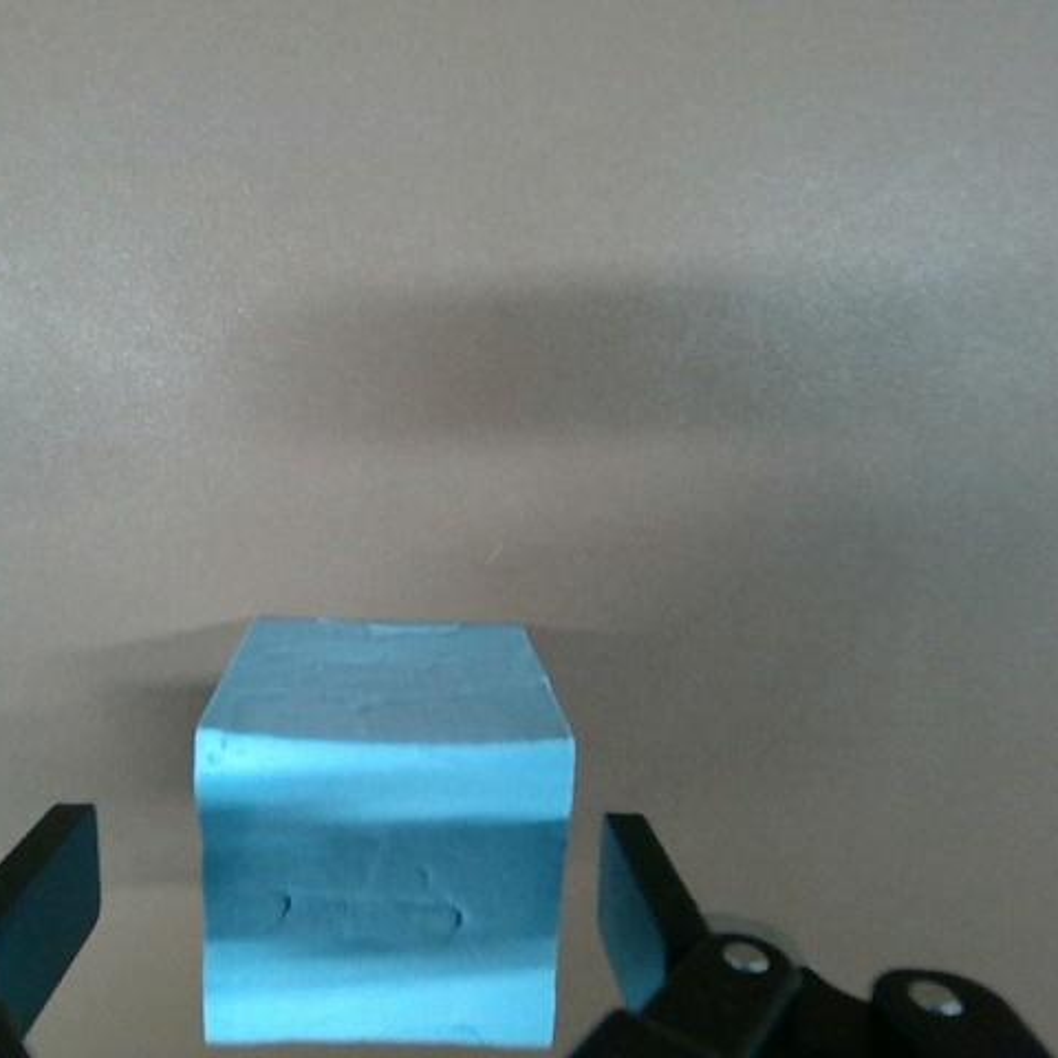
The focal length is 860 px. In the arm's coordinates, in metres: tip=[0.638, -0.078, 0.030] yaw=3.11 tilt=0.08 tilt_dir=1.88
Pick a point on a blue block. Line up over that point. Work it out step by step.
Blue block: at (378, 873)
Where the gripper would land: (350, 861)
Error right in the picture: about 0.007 m
Error up in the picture: about 0.015 m
Picture right, in the arm's axes = (cos(yaw), sin(yaw)) = (cos(3.11), sin(3.11)) = (-1.000, 0.032)
Picture up, in the arm's axes = (-sin(yaw), cos(yaw)) = (-0.032, -1.000)
Move = error right * picture right + error up * picture up = 0.007 * (-1.000, 0.032) + 0.015 * (-0.032, -1.000) = (-0.007, -0.015) m
Goal = tip + move = (0.638, -0.078) + (-0.007, -0.015) = (0.631, -0.093) m
Length of the move = sqrt((-0.007)^2 + (-0.015)^2) = 0.017 m
Lined up already (within 0.02 m)? 0.017 < 0.02, so yes
